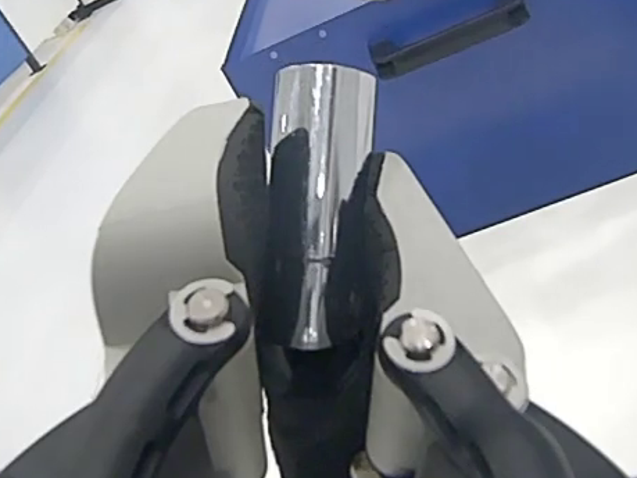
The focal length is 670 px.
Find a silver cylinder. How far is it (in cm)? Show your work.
Location: (322, 100)
Edge pixels: (310, 349), (325, 65)
Apparent size = √((325 − 310)² + (349 − 65)²) = 284 px
True size ≈ 5.0 cm
Distance = focal length × true size / apparent size = 670 × 5.0 / 284 = 11.8 cm
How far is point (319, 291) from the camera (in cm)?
11.0
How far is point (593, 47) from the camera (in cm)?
59.9
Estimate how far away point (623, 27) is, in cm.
59.2
